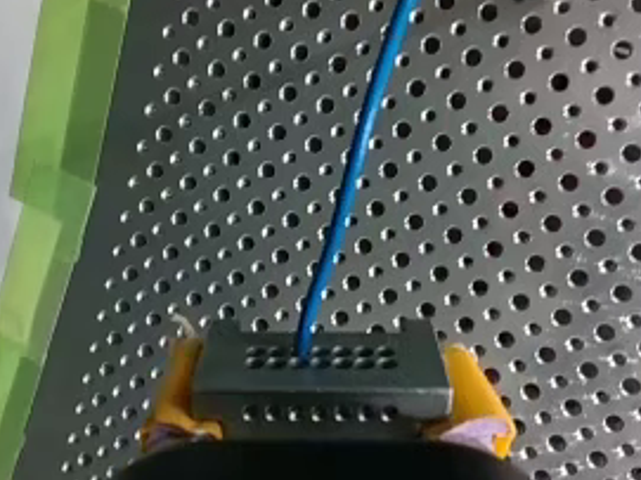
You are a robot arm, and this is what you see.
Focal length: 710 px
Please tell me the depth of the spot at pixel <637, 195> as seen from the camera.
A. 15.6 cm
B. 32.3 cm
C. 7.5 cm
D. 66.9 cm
B

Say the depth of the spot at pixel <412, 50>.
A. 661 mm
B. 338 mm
B

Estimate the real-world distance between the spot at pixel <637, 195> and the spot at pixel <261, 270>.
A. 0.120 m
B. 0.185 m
B

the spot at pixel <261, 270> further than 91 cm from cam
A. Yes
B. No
B

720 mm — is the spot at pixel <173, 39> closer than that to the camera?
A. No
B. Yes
B

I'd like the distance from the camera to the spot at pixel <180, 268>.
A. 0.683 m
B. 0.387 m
B

